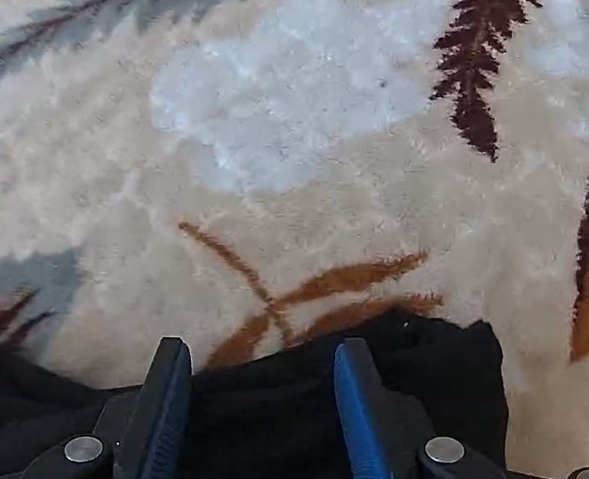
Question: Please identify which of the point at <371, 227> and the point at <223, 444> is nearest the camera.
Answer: Should be the point at <223, 444>.

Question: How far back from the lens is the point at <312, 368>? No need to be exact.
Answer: About 15cm.

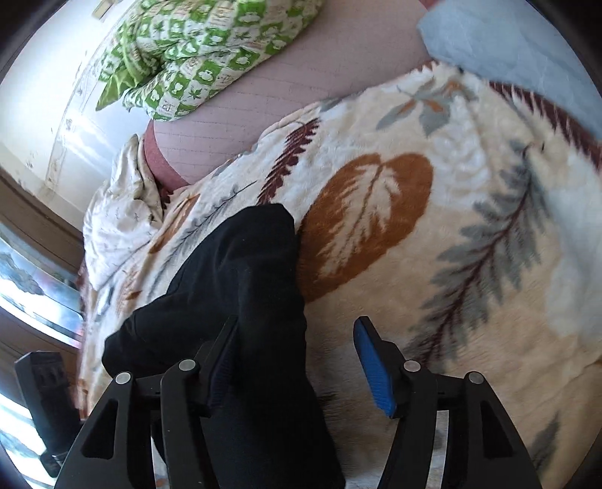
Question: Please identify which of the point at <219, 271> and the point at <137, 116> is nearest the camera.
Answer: Should be the point at <219, 271>.

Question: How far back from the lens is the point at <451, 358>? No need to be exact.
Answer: About 10cm.

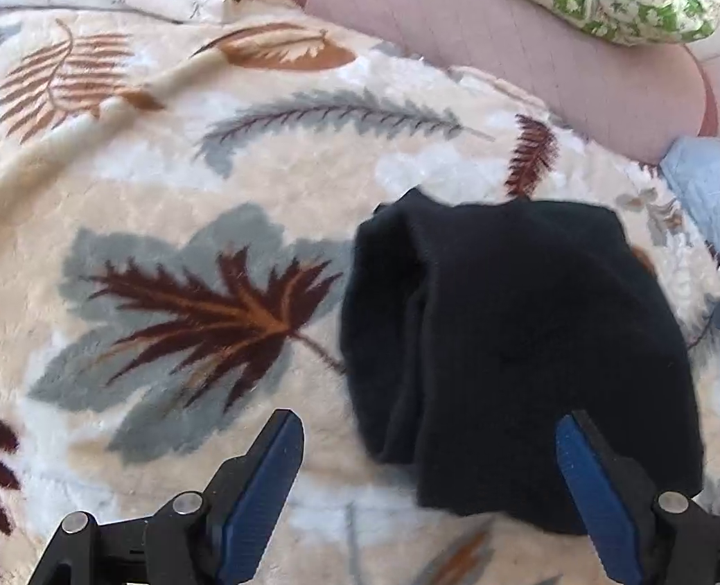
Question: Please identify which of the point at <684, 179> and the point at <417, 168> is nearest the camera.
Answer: Should be the point at <417, 168>.

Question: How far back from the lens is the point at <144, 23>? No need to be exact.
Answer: About 29cm.

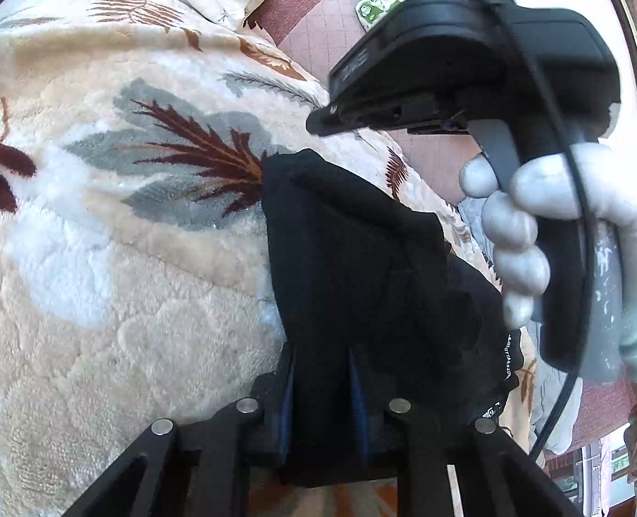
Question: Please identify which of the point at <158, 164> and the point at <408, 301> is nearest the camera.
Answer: Should be the point at <158, 164>.

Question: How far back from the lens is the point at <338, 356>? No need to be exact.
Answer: About 11cm.

